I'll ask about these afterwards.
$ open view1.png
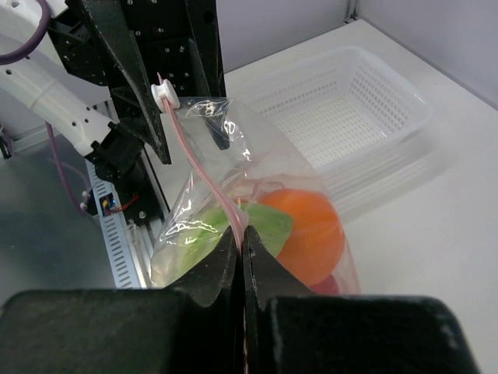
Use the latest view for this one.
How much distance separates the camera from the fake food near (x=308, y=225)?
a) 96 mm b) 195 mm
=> b
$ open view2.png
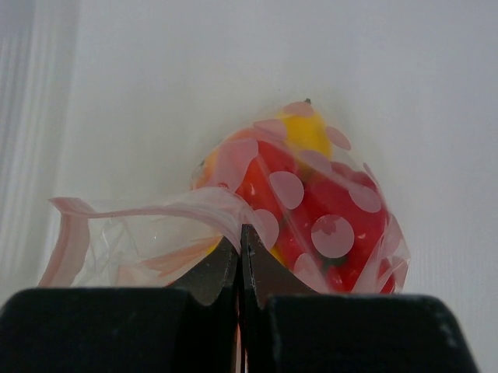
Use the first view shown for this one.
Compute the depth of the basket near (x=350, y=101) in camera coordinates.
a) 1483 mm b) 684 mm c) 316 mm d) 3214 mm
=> b
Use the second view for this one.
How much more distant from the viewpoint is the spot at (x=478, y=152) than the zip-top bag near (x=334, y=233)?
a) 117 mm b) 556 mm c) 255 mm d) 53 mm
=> a
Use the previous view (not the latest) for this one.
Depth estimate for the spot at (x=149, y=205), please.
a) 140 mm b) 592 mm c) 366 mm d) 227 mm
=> b
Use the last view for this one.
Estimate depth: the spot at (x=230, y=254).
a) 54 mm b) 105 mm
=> b
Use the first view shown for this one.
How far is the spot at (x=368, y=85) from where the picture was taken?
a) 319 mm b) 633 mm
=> b
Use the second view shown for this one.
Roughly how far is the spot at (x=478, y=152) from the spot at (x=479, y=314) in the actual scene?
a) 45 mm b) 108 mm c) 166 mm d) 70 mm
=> c
